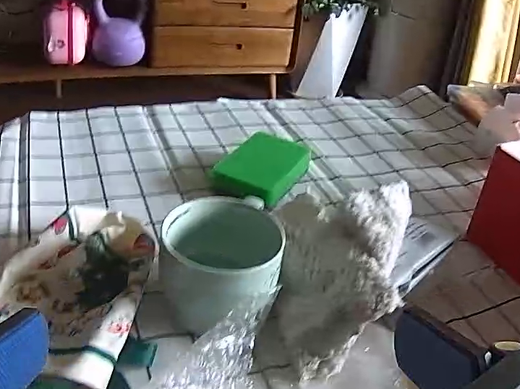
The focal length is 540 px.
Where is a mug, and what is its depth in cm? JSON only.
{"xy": [221, 248], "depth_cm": 39.7}
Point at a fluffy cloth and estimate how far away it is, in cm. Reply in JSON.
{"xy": [342, 251], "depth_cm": 37.6}
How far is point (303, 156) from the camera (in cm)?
55.4
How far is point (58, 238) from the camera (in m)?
0.405
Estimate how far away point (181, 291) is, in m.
0.343
